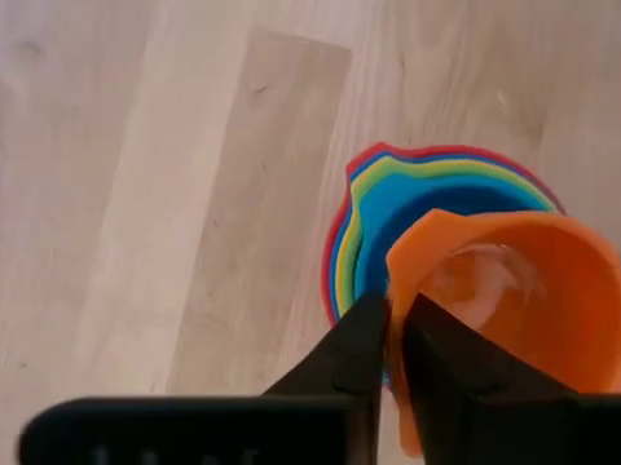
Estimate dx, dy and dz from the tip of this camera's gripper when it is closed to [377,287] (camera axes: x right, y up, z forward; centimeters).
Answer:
(-0.2, 0.4, 1.3)

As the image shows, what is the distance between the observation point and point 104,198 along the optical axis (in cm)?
20.5

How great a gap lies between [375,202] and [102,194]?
142mm

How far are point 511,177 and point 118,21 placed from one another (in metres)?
0.19

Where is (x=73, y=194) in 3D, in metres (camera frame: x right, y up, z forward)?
(-0.110, 0.018, 0.207)

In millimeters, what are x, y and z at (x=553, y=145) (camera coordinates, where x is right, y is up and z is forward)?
(109, 40, 178)

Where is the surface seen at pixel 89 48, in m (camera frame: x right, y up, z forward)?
(-0.103, 0.086, 0.207)

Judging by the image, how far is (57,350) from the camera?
20.6 cm

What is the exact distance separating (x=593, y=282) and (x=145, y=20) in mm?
214

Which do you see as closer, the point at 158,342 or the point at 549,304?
the point at 549,304

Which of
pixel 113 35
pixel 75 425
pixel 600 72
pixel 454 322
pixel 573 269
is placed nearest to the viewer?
pixel 75 425

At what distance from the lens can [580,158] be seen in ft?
0.58

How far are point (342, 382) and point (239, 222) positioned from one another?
14.5 cm

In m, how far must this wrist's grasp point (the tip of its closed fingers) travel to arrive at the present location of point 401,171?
0.04

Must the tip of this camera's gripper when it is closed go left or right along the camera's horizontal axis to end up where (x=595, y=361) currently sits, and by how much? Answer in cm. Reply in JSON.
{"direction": "right", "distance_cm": 5.6}

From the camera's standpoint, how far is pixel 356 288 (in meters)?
0.12

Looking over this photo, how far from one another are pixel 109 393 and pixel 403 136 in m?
0.18

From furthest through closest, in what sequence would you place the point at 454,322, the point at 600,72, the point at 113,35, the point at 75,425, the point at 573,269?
1. the point at 113,35
2. the point at 600,72
3. the point at 573,269
4. the point at 454,322
5. the point at 75,425

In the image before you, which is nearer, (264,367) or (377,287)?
(377,287)

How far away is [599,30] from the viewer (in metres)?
0.18

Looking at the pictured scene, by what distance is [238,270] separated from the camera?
7.70 inches

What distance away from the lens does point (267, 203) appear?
195 mm

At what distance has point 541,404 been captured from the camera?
3.8 cm

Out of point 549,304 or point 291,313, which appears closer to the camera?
point 549,304

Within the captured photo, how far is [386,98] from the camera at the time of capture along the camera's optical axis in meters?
0.19

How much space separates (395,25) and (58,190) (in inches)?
6.85

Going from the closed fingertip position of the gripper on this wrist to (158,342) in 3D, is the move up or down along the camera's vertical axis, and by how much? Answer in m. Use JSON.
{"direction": "down", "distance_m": 0.031}
